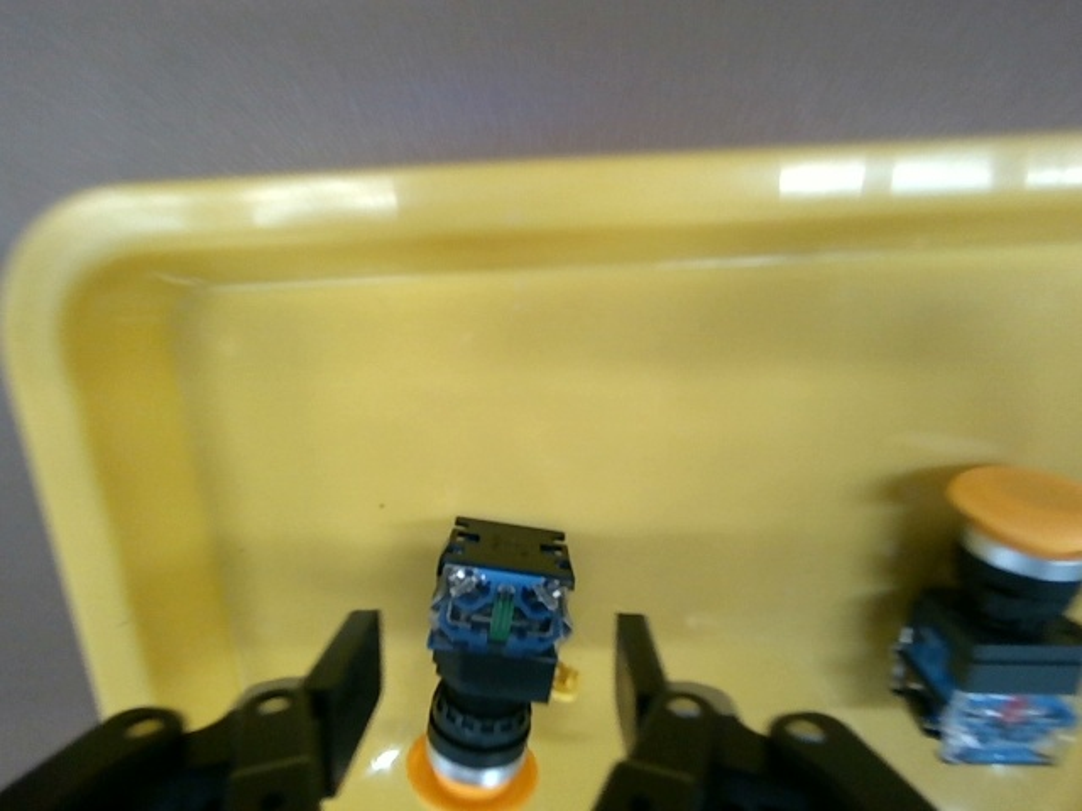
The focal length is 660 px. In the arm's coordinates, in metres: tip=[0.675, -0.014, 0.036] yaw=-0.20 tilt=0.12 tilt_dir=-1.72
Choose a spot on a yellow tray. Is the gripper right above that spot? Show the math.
Yellow tray: pixel (722, 367)
Spot straight below the gripper: (502, 640)
Error right in the image ≈ 0.061 m
Error up in the image ≈ 0.064 m
Image right, in the arm's axes = (cos(yaw), sin(yaw)) = (cos(-0.20), sin(-0.20)) = (0.980, -0.199)
Image up, in the arm's axes = (-sin(yaw), cos(yaw)) = (0.199, 0.980)
Move = error right × image right + error up × image up = 0.061 × (0.980, -0.199) + 0.064 × (0.199, 0.980) = (0.073, 0.051) m
New position = tip + move = (0.675, -0.014) + (0.073, 0.051) = (0.748, 0.037) m
Distance to move = √(0.073² + 0.051²) = 0.089 m
Lined up (within 0.02 m)? 0.089 ≥ 0.02, so no
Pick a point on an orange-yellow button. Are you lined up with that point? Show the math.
Orange-yellow button: pixel (1023, 507)
Spot straight below the gripper: (502, 640)
Error right in the image ≈ 0.138 m
Error up in the image ≈ 0.029 m
Image right, in the arm's axes = (cos(yaw), sin(yaw)) = (cos(-0.20), sin(-0.20)) = (0.980, -0.199)
Image up, in the arm's axes = (-sin(yaw), cos(yaw)) = (0.199, 0.980)
Move = error right × image right + error up × image up = 0.138 × (0.980, -0.199) + 0.029 × (0.199, 0.980) = (0.141, 0.001) m
New position = tip + move = (0.675, -0.014) + (0.141, 0.001) = (0.816, -0.013) m
Distance to move = √(0.141² + 0.001²) = 0.141 m
Lined up (within 0.02 m)? 0.141 ≥ 0.02, so no
